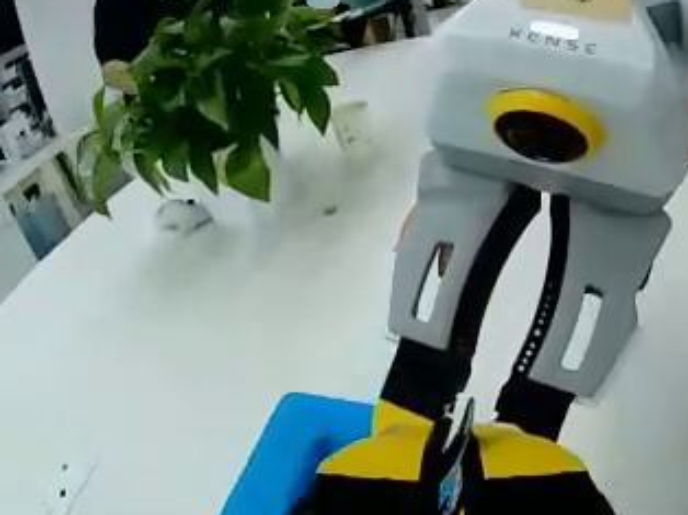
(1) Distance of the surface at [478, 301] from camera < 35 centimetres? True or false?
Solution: true
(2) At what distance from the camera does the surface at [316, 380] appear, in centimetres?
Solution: Roughly 39.7 centimetres from the viewpoint.
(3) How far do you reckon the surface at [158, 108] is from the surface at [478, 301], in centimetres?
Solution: I get 49.7 centimetres.
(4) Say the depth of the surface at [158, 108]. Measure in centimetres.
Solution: The surface at [158, 108] sits about 51.5 centimetres away.
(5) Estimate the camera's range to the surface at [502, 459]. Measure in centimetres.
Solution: Close to 9.2 centimetres.
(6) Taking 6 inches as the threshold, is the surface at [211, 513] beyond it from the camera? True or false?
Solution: true
